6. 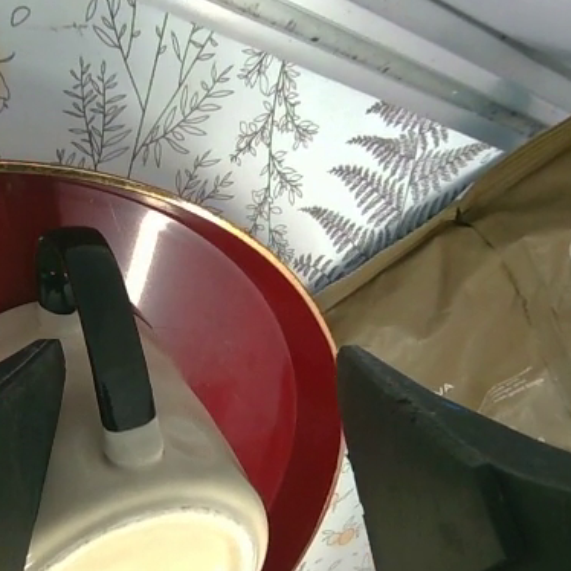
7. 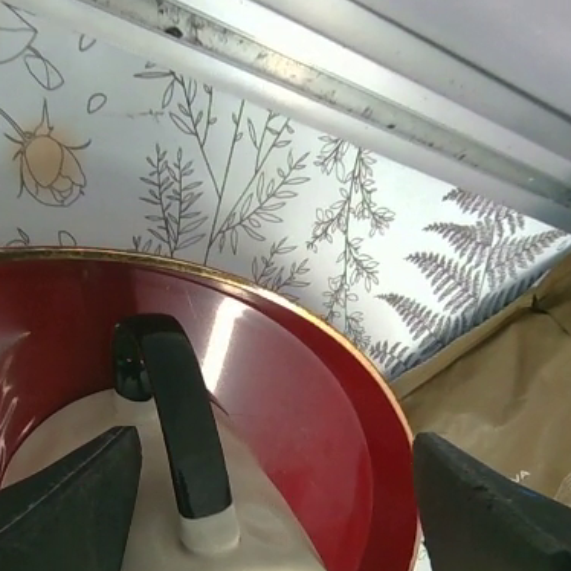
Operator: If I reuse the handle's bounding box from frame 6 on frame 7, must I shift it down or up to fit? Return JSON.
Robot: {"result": "down"}
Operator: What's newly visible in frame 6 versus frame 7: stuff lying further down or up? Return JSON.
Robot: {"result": "down"}
